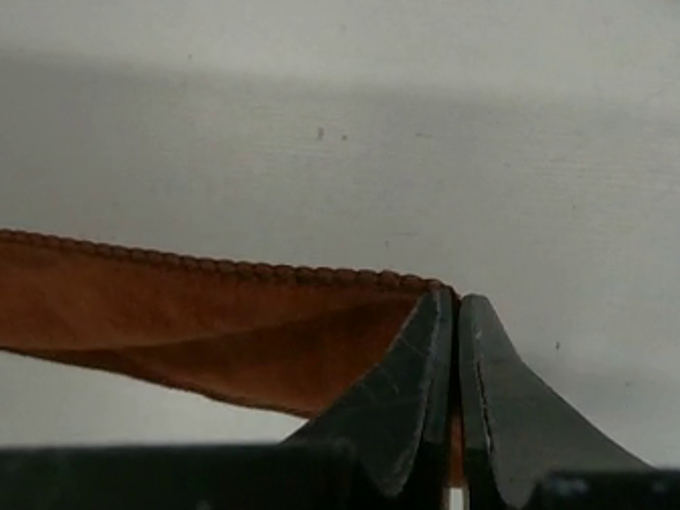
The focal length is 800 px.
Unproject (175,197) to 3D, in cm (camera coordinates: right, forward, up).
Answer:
(-10.0, 51.3, 3.6)

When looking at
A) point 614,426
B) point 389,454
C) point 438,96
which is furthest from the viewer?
point 438,96

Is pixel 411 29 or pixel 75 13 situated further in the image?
pixel 75 13

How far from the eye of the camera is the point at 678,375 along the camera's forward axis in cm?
41.1

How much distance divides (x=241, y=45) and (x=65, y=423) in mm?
263

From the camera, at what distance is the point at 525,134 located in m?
0.439

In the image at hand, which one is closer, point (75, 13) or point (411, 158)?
point (411, 158)

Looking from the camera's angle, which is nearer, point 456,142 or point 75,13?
point 456,142

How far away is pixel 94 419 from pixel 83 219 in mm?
126

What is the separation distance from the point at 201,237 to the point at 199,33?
12.7cm

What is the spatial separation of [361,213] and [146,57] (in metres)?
0.174

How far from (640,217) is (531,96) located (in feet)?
0.301

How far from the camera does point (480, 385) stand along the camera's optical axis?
0.317 ft

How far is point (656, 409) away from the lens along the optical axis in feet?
1.363

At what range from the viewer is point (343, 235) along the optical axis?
476mm

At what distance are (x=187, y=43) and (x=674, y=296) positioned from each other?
331 mm

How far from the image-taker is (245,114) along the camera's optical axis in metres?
0.497

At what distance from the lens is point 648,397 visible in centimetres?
41.7

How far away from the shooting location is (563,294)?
43.2 cm

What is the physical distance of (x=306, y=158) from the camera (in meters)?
0.484

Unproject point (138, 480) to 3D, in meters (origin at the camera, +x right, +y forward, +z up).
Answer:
(-0.008, 0.035, -0.009)

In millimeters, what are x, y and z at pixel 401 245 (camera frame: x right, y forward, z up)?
(37, 464, 6)

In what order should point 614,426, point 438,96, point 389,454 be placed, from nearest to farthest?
point 389,454
point 614,426
point 438,96
